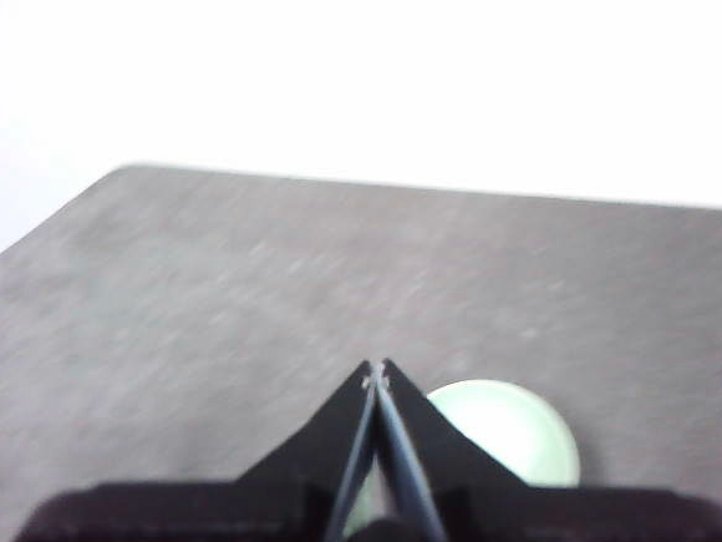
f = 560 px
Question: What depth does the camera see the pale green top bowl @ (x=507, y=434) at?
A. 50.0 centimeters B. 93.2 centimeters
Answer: A

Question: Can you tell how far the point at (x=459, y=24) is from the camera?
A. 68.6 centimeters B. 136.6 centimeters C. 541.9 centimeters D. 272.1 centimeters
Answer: A

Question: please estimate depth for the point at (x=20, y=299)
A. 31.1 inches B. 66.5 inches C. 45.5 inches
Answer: A

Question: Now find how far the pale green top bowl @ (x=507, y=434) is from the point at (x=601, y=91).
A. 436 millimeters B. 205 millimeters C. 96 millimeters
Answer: A

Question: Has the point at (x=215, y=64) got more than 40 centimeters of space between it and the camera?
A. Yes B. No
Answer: A

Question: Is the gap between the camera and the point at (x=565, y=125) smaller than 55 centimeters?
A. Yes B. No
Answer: B

